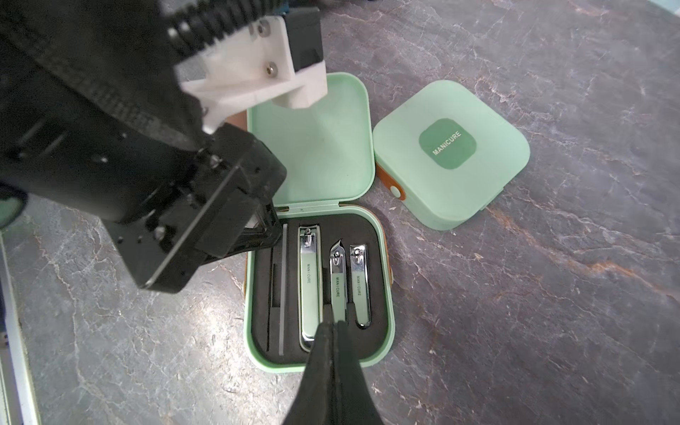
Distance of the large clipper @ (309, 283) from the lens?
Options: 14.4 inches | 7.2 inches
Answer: 7.2 inches
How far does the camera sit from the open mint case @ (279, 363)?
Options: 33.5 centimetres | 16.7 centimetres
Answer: 16.7 centimetres
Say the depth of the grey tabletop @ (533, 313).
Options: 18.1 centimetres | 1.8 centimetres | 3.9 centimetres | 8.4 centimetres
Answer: 18.1 centimetres
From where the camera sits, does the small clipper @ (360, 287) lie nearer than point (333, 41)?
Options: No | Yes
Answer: Yes
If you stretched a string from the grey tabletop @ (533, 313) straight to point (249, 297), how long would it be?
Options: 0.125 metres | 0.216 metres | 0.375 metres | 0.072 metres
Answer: 0.216 metres
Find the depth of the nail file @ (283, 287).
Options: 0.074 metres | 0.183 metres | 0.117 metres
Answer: 0.183 metres
